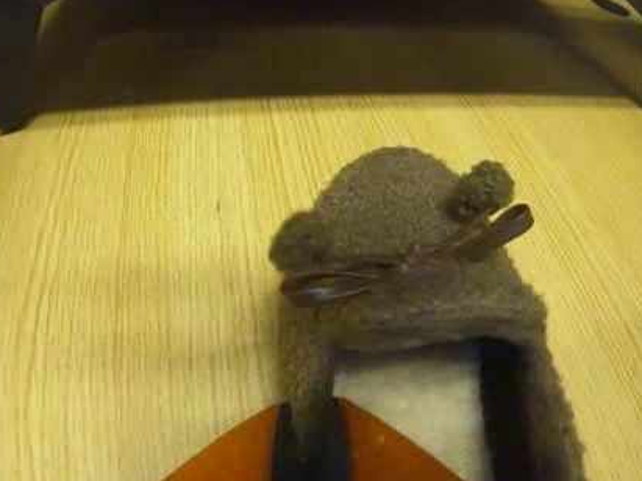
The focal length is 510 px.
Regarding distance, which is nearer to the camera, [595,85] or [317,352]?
[317,352]

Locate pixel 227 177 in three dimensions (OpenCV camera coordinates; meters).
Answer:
(-0.049, -0.037, 0.257)

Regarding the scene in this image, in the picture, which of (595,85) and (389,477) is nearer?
(389,477)

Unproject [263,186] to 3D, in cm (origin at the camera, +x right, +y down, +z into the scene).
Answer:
(-3.0, -3.1, 25.5)

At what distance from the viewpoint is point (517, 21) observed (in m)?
0.401

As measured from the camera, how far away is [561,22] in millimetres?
412

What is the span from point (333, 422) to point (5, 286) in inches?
6.61

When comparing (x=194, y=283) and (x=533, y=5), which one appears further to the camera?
(x=533, y=5)

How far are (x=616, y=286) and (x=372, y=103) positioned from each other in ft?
0.627

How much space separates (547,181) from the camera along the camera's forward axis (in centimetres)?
27.3

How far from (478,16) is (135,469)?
1.491 ft

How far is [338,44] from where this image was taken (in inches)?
13.44

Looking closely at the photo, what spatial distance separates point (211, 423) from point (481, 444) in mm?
99

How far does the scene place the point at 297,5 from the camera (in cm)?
37.7

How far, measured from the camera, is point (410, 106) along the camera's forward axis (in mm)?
304

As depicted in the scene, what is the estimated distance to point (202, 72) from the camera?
0.311 meters

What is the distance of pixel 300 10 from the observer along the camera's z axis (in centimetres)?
37.2
